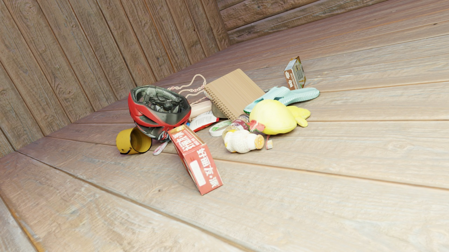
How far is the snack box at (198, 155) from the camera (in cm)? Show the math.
Edge pixels: (180, 125), (212, 190)
Real size ~ 18.5 cm
Apparent size = sqrt((212 - 180)**2 + (190 - 125)**2) = 72 px
Focal length ~ 320 px
Distance = focal length * real size / apparent size = 320 * 18.5 / 72 = 82.2 cm
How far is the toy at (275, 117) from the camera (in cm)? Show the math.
Edge pixels: (250, 113), (307, 125)
Real size ~ 16.2 cm
Apparent size = sqrt((307 - 250)**2 + (125 - 113)**2) = 58 px
Distance = focal length * real size / apparent size = 320 * 16.2 / 58 = 89.4 cm
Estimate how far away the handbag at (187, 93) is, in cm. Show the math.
Edge pixels: (171, 86), (190, 121)
Real size ~ 16.2 cm
Apparent size = sqrt((190 - 171)**2 + (121 - 86)**2) = 40 px
Distance = focal length * real size / apparent size = 320 * 16.2 / 40 = 129.6 cm
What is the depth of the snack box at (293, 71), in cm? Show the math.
Edge pixels: (291, 58), (300, 88)
Real size ~ 11.8 cm
Apparent size = sqrt((300 - 291)**2 + (88 - 58)**2) = 31 px
Distance = focal length * real size / apparent size = 320 * 11.8 / 31 = 121.8 cm
